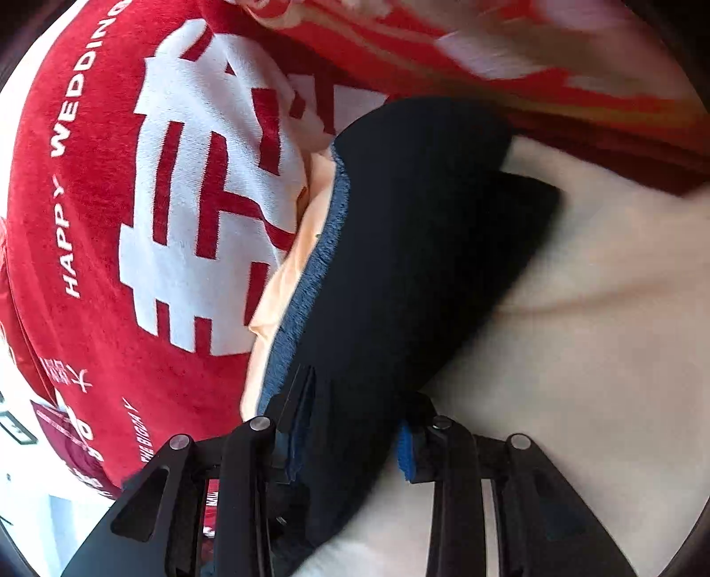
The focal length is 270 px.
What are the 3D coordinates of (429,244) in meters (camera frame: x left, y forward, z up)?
(-0.029, 0.097, 0.022)

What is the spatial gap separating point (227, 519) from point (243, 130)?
8.91 inches

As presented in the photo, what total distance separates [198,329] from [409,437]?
0.851 ft

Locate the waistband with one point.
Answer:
[311, 289]

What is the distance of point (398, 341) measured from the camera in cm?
10.6

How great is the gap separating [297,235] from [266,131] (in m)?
0.092

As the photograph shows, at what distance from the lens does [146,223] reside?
0.196 metres

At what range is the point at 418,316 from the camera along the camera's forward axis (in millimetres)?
103

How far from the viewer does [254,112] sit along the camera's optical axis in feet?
0.517

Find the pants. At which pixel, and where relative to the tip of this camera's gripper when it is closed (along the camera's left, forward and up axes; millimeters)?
(422, 244), offset (-26, -31, 59)

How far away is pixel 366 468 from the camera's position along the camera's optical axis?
0.117 m

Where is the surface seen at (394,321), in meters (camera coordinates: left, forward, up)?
(-0.017, 0.107, -0.007)

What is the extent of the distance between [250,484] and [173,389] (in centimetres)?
34.3

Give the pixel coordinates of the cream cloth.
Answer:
(577, 333)

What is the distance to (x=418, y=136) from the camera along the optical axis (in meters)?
0.092

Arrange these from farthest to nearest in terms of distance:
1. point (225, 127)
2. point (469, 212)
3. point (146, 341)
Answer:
point (146, 341), point (225, 127), point (469, 212)

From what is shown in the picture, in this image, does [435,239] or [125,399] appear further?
[125,399]

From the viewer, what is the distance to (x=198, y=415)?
33.8cm

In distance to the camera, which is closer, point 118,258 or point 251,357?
point 118,258

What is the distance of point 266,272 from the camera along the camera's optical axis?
0.247 metres
